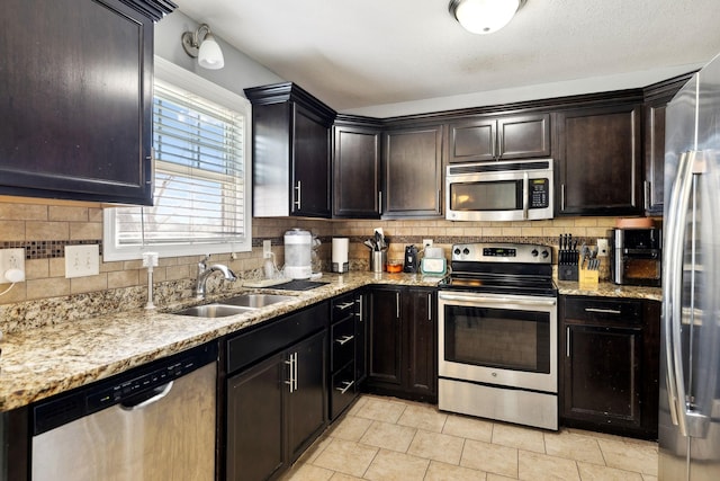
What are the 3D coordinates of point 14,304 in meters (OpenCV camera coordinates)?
(-1.26, 0.23, 1.38)

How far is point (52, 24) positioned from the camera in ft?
3.90

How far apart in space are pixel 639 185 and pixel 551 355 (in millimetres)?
1341

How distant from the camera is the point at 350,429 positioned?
8.29 feet

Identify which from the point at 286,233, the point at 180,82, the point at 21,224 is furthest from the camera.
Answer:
the point at 286,233

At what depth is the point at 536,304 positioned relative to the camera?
8.34 feet

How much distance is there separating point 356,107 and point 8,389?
3.39 meters

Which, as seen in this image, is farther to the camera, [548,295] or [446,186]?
[446,186]

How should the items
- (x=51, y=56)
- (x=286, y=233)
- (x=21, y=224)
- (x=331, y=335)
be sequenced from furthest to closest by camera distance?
(x=286, y=233)
(x=331, y=335)
(x=21, y=224)
(x=51, y=56)

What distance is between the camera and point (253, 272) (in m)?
2.71

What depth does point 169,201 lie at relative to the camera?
206 cm

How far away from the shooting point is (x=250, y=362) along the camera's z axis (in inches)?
66.9

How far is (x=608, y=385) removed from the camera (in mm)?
2451

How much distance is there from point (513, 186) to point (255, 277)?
6.68 ft

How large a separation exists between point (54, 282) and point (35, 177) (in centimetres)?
58

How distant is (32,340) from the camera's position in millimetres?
1296

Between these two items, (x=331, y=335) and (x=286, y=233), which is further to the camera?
(x=286, y=233)

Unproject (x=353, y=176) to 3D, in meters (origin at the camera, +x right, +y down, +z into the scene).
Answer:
(-0.05, -0.55, 3.26)

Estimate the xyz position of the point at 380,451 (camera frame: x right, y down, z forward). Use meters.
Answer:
(0.13, 1.27, 2.29)

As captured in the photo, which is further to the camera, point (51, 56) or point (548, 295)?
point (548, 295)

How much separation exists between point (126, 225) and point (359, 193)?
187cm

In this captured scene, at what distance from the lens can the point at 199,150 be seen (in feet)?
7.41

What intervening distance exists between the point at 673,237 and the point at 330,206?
2.25m
